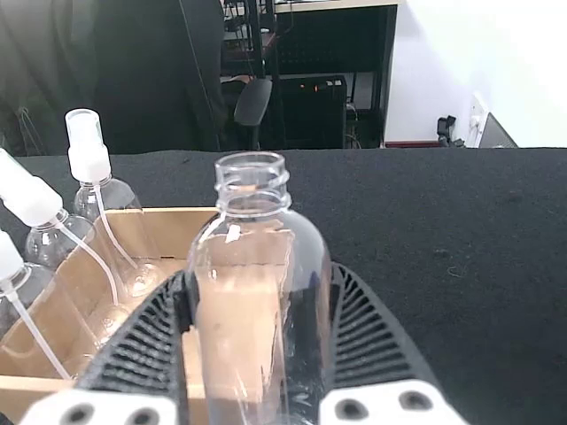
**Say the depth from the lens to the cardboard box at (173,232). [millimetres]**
316 mm.

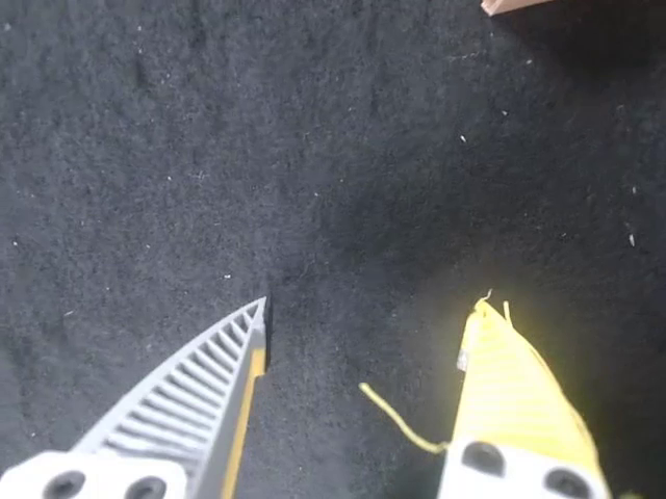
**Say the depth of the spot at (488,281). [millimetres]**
153 mm.

